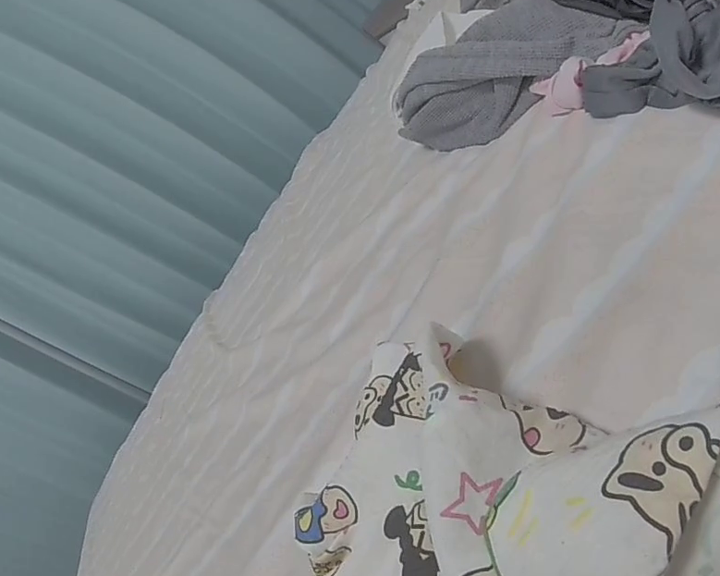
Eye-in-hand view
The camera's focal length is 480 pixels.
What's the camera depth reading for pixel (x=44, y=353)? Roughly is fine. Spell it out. four feet
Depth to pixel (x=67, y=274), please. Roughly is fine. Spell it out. four feet
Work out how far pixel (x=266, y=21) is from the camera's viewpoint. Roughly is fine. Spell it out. four feet
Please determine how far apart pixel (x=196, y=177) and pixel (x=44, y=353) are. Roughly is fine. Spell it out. two feet
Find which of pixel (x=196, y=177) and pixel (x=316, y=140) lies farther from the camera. pixel (x=196, y=177)
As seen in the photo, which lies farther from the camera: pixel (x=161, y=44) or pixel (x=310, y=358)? pixel (x=161, y=44)
